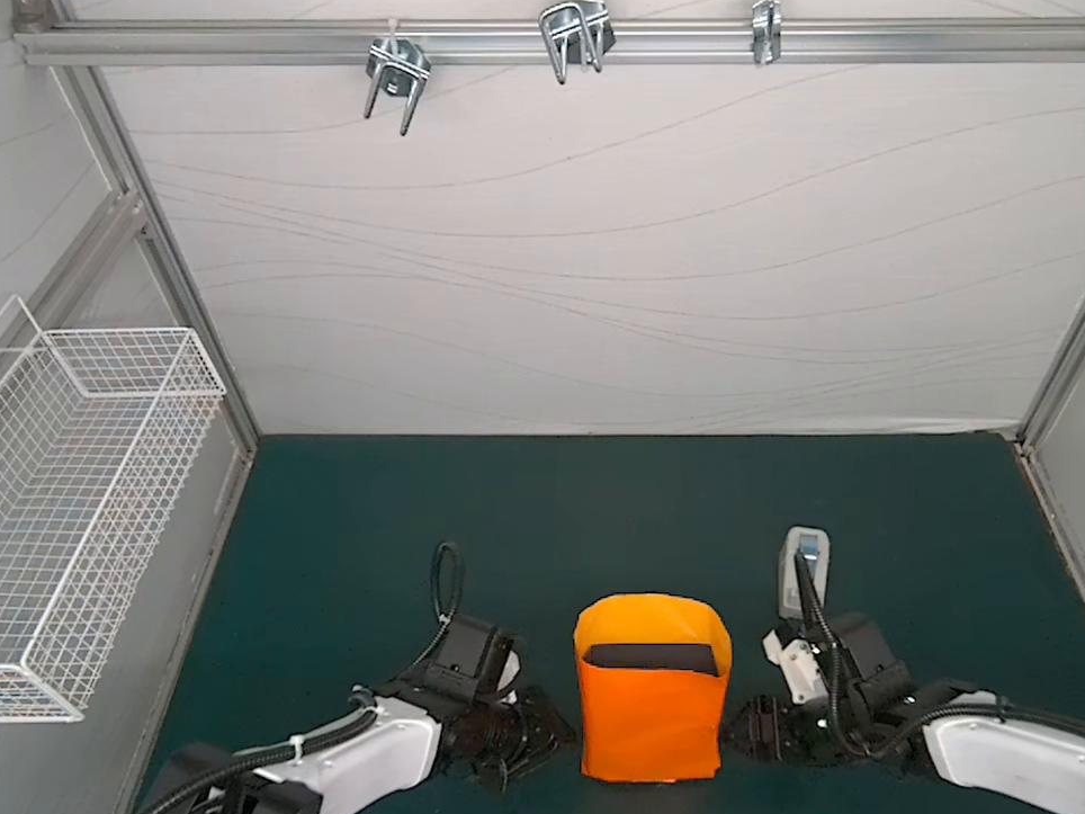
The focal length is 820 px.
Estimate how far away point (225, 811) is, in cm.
49.2
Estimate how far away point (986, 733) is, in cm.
60.2
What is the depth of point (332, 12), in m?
0.831
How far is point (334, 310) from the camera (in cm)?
110.5
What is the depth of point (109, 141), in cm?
89.9
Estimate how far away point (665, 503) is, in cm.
120.0
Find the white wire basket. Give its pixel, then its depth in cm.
(0, 558), 70.3 cm
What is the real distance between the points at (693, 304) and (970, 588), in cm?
52.1
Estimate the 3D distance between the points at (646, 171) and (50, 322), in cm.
63.9
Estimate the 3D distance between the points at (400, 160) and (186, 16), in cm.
23.8
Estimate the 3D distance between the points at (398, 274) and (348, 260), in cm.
6.4
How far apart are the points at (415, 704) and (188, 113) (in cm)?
70.6
